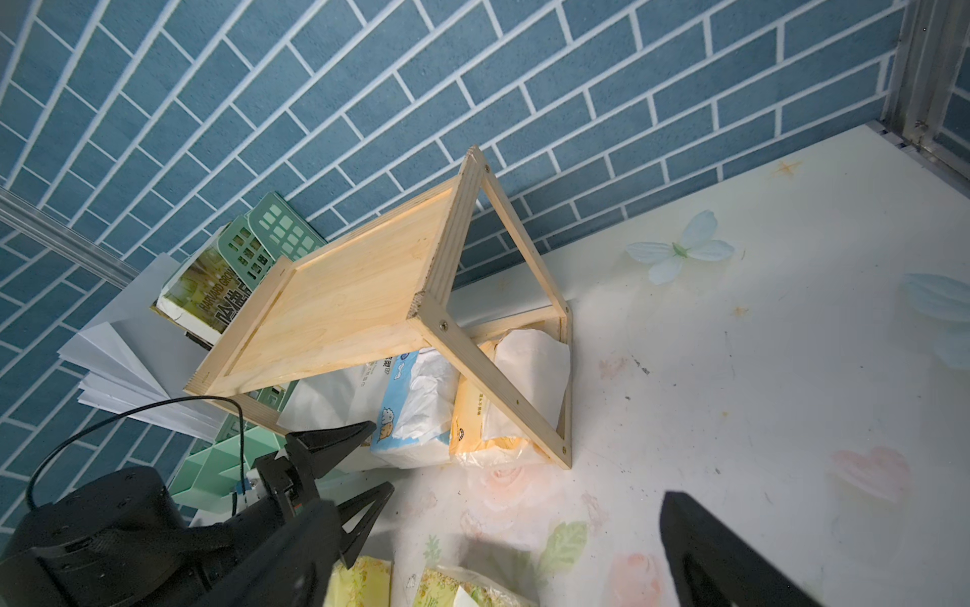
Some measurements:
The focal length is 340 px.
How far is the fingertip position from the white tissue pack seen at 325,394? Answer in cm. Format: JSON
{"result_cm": 38.7}
